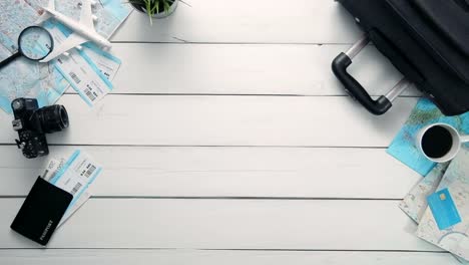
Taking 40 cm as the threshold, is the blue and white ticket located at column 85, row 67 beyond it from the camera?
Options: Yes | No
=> Yes
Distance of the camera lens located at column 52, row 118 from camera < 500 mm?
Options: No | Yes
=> No
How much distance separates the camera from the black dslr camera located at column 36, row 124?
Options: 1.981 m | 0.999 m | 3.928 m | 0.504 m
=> 0.999 m
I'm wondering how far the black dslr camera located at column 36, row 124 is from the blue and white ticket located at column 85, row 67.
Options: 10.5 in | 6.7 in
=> 6.7 in
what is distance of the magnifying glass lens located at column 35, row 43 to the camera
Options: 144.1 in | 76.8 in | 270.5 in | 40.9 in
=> 40.9 in
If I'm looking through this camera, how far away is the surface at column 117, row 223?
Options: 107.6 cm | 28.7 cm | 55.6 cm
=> 107.6 cm
